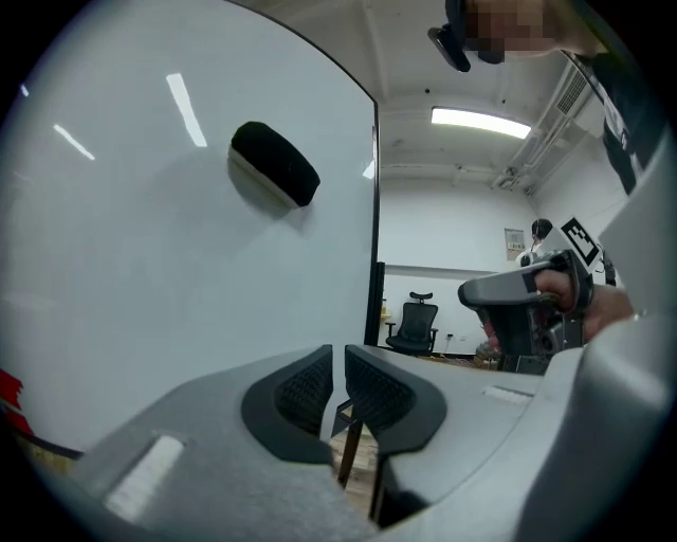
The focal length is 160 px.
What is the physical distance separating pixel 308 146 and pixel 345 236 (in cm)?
16.6

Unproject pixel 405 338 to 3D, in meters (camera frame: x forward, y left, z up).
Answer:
(1.968, -0.920, -0.932)

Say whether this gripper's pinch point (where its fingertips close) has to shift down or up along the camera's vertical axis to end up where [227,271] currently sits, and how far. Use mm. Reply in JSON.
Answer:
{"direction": "up", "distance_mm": 51}

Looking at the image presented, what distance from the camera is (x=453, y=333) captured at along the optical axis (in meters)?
2.10

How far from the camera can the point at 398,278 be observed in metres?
2.48

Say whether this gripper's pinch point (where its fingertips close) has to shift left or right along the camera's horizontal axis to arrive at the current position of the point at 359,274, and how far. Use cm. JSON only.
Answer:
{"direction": "right", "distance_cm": 3.4}

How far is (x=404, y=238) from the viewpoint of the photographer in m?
2.51

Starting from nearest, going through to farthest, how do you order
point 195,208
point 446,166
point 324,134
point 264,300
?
1. point 195,208
2. point 264,300
3. point 324,134
4. point 446,166

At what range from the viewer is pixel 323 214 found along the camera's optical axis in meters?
0.24

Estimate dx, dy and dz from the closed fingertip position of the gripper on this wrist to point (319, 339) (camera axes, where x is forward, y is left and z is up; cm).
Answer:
(13.0, 3.6, -5.7)

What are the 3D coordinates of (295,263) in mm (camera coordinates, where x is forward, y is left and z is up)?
(211, 57, 9)

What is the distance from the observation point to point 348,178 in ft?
0.95

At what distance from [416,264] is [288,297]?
2.58 m

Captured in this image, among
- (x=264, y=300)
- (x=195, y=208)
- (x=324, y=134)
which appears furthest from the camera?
(x=324, y=134)

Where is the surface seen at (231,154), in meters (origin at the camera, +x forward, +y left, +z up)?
(0.136, 0.120, 0.130)

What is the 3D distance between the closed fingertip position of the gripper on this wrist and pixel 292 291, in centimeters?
12.2

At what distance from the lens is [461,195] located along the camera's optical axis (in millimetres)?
2235

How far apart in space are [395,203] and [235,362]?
3.00 meters

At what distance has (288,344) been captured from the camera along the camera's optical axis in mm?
200

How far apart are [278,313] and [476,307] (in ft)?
0.76

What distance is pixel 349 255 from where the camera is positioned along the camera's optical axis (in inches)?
11.47

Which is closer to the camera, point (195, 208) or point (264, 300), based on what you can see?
point (195, 208)

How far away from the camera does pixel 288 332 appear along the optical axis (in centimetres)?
20.1

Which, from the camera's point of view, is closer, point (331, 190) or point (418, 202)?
point (331, 190)

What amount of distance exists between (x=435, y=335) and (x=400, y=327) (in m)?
0.55

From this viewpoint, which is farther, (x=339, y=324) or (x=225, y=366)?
(x=339, y=324)

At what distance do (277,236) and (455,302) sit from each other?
2794 mm
